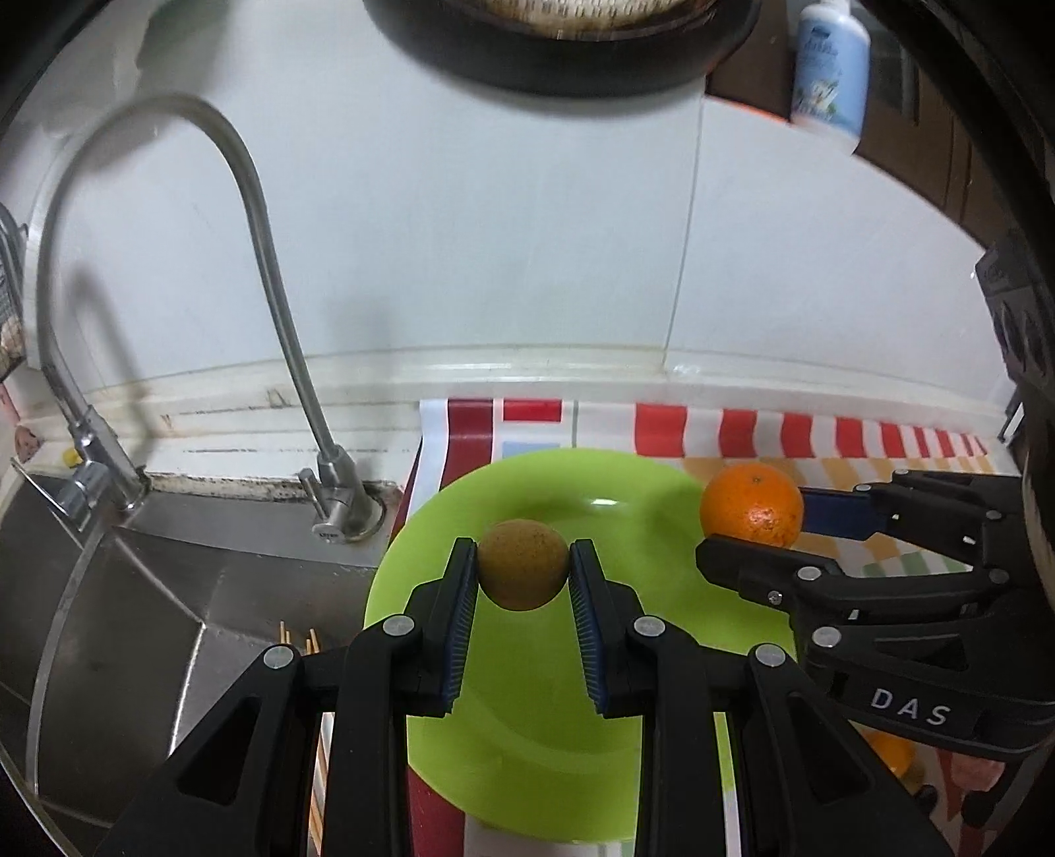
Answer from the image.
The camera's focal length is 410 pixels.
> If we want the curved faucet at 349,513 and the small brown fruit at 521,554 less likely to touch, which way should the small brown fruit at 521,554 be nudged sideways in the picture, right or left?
right
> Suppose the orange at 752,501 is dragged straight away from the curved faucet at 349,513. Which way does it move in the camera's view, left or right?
right
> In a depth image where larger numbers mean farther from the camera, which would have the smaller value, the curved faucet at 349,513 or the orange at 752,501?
the orange
